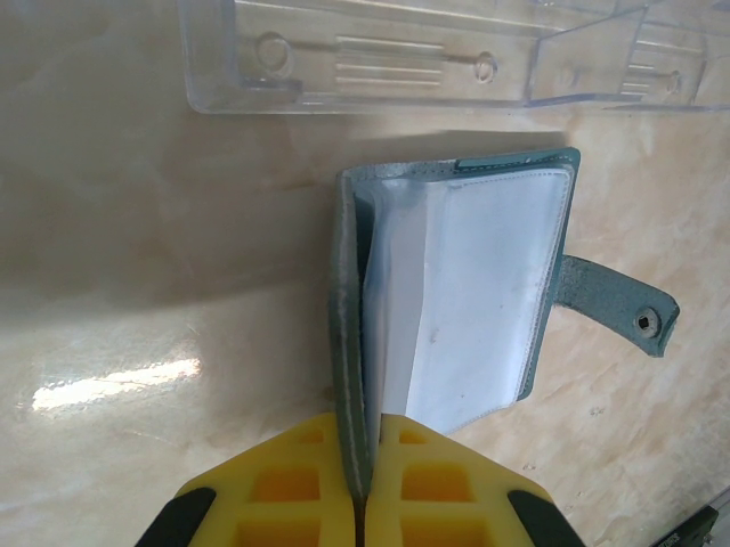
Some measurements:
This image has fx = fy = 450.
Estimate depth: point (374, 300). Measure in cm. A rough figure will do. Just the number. 11
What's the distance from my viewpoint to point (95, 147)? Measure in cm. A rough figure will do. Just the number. 9
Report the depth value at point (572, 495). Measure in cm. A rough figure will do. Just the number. 28
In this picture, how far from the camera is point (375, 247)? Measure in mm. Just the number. 109
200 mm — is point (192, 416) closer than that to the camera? Yep.
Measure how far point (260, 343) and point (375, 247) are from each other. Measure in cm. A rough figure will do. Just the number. 4
